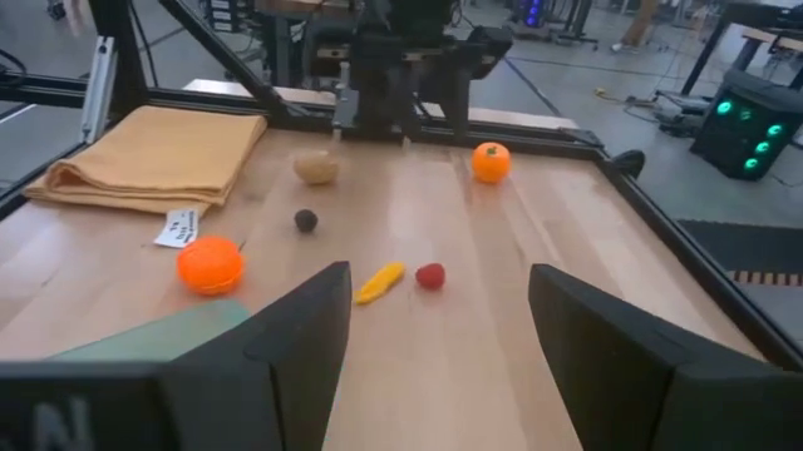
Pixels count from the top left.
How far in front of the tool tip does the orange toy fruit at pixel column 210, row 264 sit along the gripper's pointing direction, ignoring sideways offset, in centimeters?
About 19.9 cm

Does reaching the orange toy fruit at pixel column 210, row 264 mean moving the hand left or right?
Left

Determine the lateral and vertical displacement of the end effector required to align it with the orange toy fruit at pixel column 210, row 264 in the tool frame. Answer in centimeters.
16.6 cm to the left and 9.3 cm down

